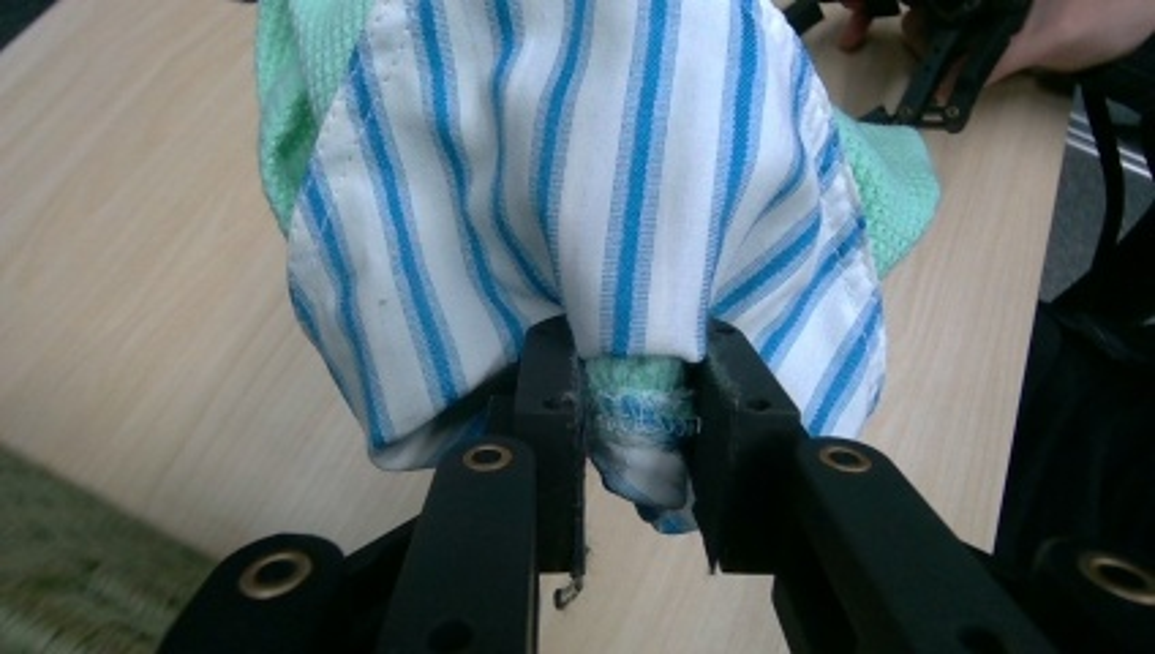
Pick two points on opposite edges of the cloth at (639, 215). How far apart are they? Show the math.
True size: about 9.5 cm
Endpoints: (290, 243), (855, 199)
Size in the image = sqrt((855 - 290)^2 + (243 - 199)^2) = 567 px
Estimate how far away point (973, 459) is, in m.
0.300
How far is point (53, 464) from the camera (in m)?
0.267
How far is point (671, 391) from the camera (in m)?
0.089
